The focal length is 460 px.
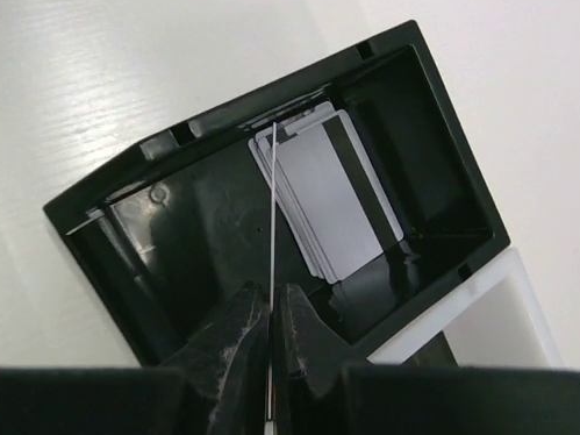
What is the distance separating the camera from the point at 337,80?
0.203 m

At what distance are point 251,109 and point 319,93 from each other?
0.061 metres

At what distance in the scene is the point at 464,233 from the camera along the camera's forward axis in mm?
237

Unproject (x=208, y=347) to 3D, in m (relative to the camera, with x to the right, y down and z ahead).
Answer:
(-0.015, 0.025, 0.085)

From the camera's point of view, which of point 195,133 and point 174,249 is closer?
point 195,133

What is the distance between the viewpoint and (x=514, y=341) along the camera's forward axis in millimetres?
243

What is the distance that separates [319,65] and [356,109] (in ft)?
0.270

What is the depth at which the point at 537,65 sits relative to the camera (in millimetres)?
353

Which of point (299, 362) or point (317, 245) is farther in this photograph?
point (317, 245)

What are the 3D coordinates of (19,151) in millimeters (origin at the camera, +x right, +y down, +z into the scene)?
(-127, -31, 211)

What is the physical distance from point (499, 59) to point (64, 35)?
0.288 metres

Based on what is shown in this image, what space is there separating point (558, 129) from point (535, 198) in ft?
0.199

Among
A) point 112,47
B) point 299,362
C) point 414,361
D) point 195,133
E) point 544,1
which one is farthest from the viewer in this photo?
point 544,1

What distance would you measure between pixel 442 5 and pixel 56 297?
302 mm

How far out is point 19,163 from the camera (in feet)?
0.691

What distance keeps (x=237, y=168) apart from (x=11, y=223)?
0.114 metres

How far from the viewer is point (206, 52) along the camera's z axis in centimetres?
24.9

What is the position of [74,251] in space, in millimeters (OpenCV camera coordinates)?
(-91, 15, 190)

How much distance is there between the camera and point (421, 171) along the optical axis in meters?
0.243

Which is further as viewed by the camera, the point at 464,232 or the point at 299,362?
the point at 464,232

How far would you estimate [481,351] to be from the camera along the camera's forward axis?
0.266 meters

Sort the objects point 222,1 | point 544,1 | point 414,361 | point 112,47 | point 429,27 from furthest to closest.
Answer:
1. point 544,1
2. point 429,27
3. point 414,361
4. point 222,1
5. point 112,47

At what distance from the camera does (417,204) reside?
258 millimetres
